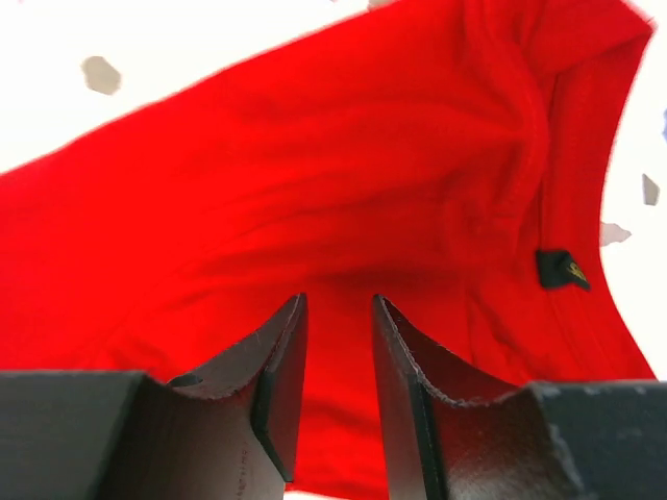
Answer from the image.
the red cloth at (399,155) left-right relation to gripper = right
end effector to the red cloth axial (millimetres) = 36
